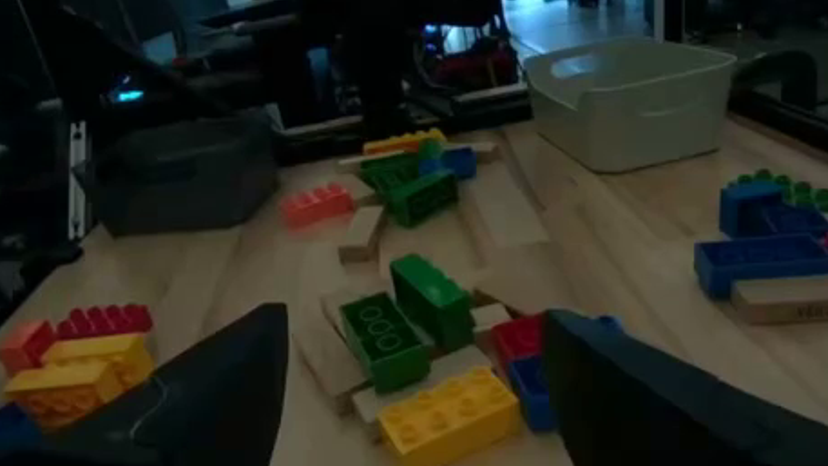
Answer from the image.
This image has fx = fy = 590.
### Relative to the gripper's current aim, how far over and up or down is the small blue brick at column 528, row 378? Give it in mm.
Jog 70 millimetres to the right and 117 millimetres down.

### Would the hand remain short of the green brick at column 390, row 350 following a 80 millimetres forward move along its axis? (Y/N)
Y

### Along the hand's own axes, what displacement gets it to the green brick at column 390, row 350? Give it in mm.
The fingertips will meet the green brick at column 390, row 350 after a gripper-frame move of 2 millimetres to the right, 113 millimetres down and 171 millimetres forward.

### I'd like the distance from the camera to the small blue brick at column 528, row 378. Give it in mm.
It's roughly 294 millimetres from the lens.

